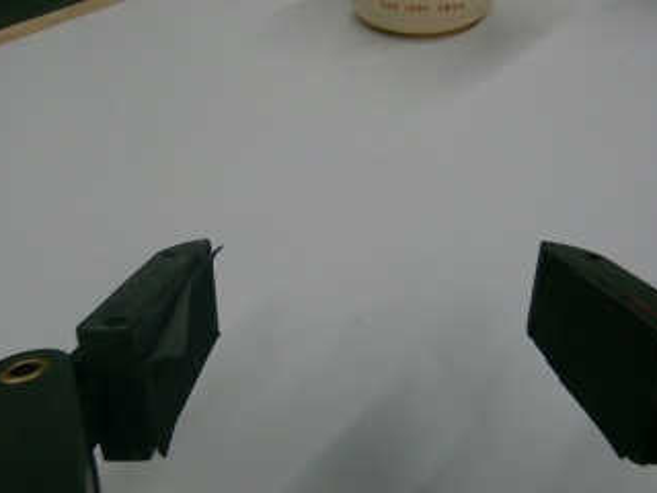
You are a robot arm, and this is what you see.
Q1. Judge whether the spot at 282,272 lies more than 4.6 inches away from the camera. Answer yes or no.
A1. yes

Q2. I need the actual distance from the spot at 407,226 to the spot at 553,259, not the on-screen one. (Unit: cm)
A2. 9.7 centimeters

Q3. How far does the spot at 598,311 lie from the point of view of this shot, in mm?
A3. 80 millimeters

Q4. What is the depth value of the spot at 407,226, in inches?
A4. 7.4 inches

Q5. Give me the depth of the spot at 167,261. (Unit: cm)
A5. 8.7 centimeters

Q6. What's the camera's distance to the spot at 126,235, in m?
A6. 0.196 meters

